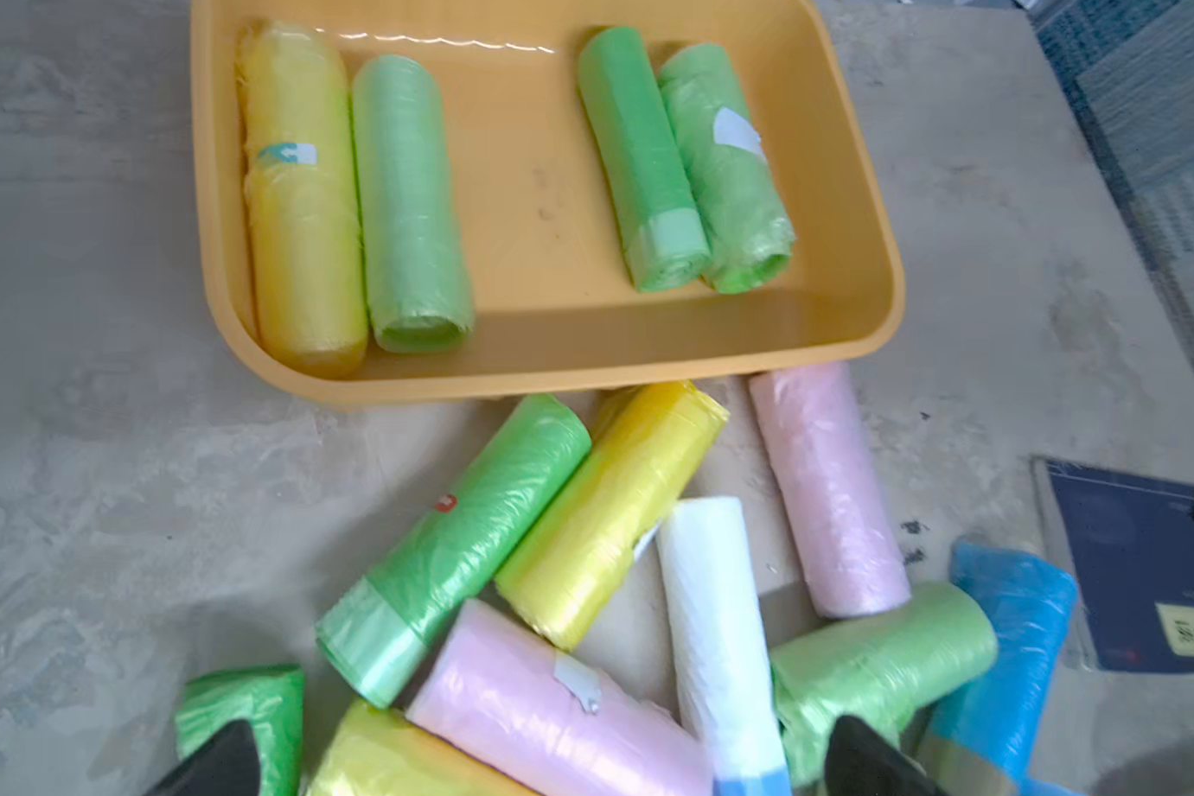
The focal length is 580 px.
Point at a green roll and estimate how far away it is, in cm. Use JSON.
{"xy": [420, 299], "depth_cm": 25.8}
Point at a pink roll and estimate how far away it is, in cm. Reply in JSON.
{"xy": [513, 702], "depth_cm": 22.9}
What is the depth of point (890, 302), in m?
0.312
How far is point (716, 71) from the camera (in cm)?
34.8
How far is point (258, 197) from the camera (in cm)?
25.9
